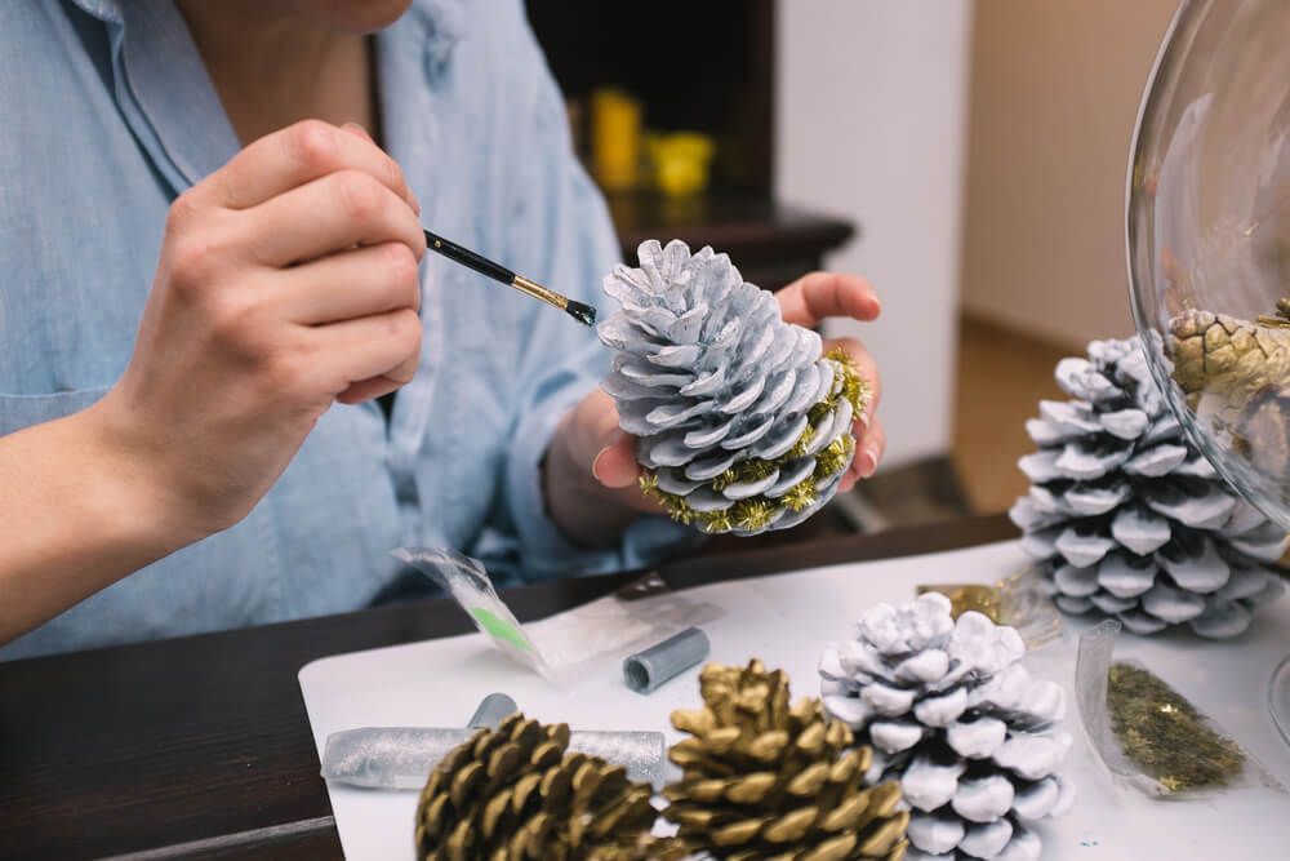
**How far is the blurred yellow object located at (615, 140) from me, looking through this camera, in inches?**
Roughly 58.1 in from the viewpoint.

**From the camera, how far is the silver glittered pine cone located at (725, 393), in inches?**
It's 21.1 in away.

**depth of the gray cylindrical sponge located at (664, 660)
[inches]**
Roughly 22.3 in.

**Can you estimate how far the silver glittered pine cone located at (725, 393) is from the gray cylindrical sponge located at (664, 660), in inches?**
Close to 3.6 in.

**distance from camera to the paintbrush located at (510, 278), in inches?**
It's 23.2 in away.

